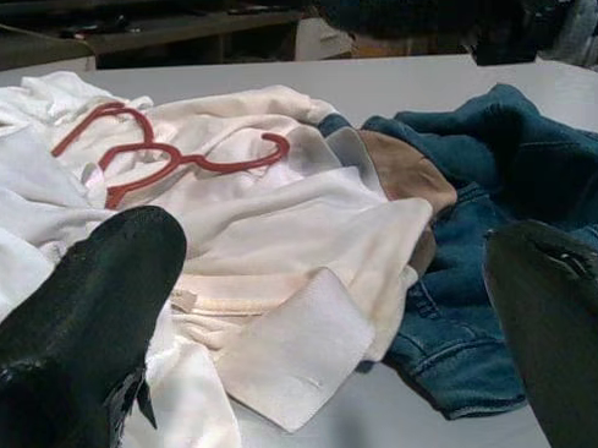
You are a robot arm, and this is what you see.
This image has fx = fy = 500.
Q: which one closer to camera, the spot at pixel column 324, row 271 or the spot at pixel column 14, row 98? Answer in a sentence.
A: That would be the spot at pixel column 324, row 271.
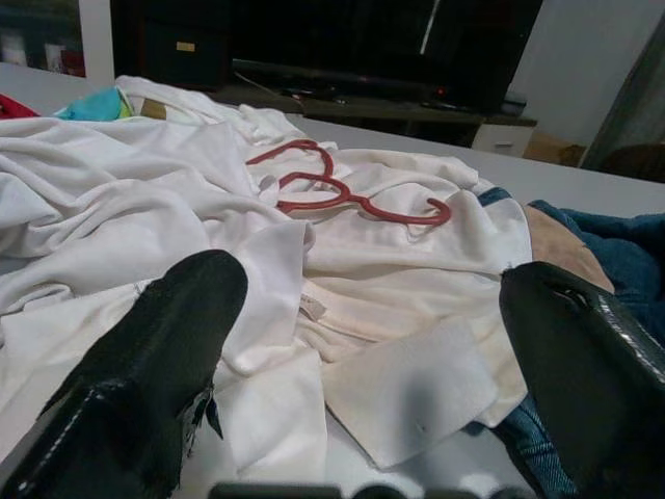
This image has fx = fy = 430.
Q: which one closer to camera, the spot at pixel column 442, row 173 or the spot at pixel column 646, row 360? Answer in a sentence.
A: That would be the spot at pixel column 646, row 360.
